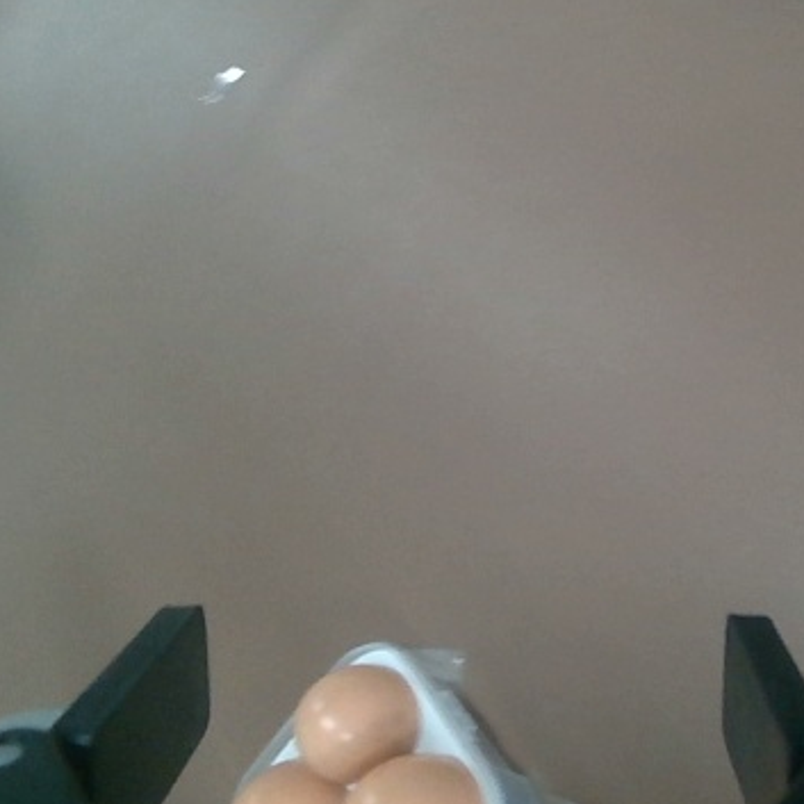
In the gripper's frame of reference, is the box near (442, 720) up or down from the jaws' axis, and how much?
Answer: 11.0cm down
How far is the box near (442, 720) from where the picture was taken?
Answer: 32.6cm
What's the sideways correction so the jaws line up with the box near (442, 720)?
Answer: 2.1cm to the left
